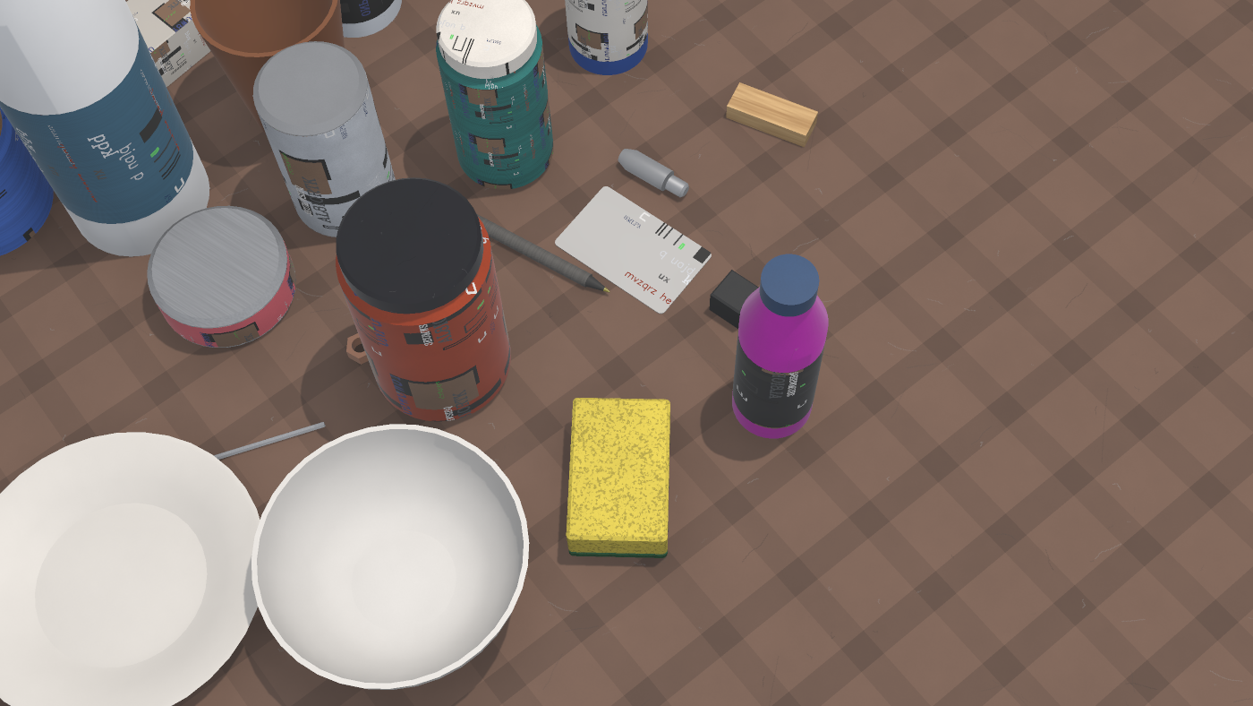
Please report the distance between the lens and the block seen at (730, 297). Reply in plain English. About 96.0 cm.
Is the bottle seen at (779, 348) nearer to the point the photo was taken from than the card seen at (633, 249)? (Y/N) Y
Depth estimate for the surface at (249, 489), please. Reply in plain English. The depth is 93.5 cm.
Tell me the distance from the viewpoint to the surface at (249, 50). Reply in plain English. It's 102.8 cm away.
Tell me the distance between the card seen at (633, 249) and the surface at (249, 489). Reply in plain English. Best guess: 27.7 cm.
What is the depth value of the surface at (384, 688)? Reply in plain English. Approximately 82.6 cm.
